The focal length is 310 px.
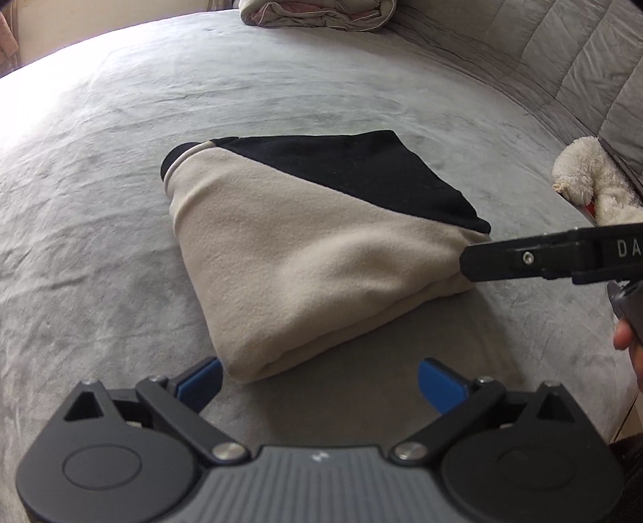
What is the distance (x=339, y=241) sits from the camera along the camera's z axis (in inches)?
6.78

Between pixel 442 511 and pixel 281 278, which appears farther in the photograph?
pixel 281 278

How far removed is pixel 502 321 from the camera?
21.8cm

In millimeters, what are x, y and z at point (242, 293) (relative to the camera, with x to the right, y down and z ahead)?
(-40, 16, 153)

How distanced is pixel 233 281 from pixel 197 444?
0.340 ft

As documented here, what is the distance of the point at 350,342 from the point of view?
0.642ft

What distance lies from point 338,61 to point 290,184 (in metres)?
0.480

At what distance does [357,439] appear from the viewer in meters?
0.159

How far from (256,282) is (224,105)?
0.959 ft

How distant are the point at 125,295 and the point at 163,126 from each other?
225 mm

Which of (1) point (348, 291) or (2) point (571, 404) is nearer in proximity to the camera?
(2) point (571, 404)

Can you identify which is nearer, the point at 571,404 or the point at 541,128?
the point at 571,404

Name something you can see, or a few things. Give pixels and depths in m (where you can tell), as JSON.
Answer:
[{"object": "grey bed", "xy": [95, 227], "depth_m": 0.202}, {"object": "white plush toy", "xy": [590, 181]}]

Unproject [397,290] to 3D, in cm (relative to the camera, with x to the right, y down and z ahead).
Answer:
(4.1, 1.6, 16.5)

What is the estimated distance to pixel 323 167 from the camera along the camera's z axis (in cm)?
21.1

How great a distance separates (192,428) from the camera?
0.064m

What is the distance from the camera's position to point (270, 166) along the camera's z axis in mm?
203

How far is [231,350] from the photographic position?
14.4 cm
